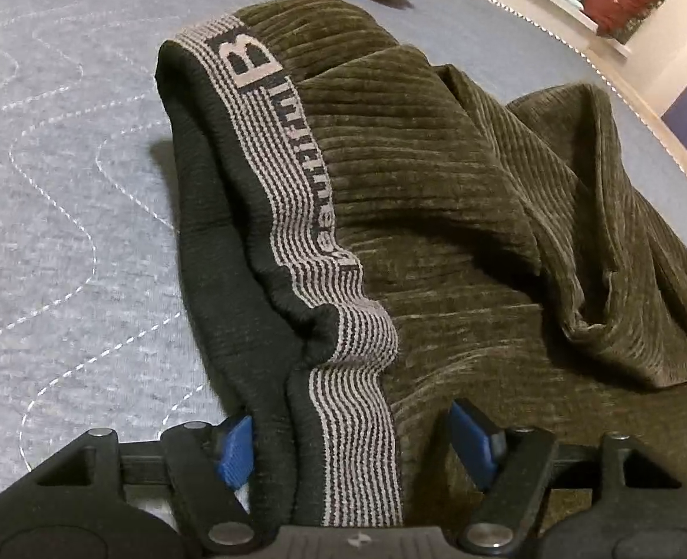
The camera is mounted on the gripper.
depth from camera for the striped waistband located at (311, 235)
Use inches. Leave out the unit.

7.0

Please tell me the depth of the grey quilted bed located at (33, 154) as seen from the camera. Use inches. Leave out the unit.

7.2

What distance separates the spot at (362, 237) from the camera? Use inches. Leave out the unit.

7.9

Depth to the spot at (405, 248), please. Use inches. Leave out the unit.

8.2

